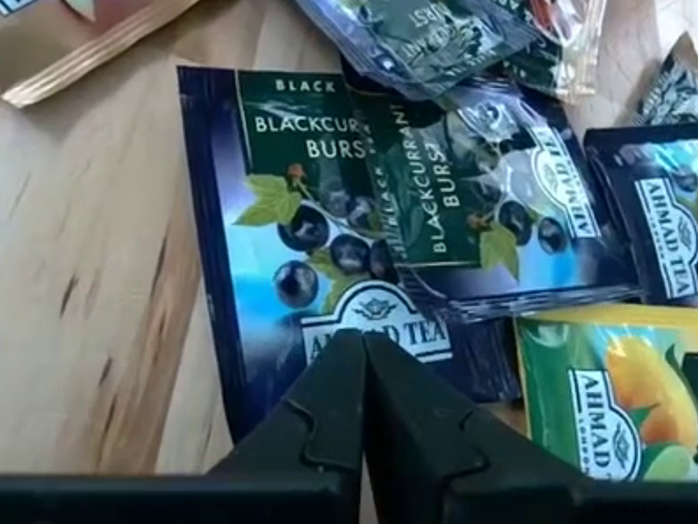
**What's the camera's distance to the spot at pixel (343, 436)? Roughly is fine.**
7 centimetres, roughly.

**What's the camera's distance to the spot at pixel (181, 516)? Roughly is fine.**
3 centimetres, roughly.

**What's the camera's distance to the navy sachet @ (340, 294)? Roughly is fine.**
11 centimetres, roughly.

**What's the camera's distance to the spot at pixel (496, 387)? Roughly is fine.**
11 centimetres, roughly.

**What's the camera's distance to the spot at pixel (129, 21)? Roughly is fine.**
12 centimetres, roughly.

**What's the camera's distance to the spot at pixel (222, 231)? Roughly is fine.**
11 centimetres, roughly.

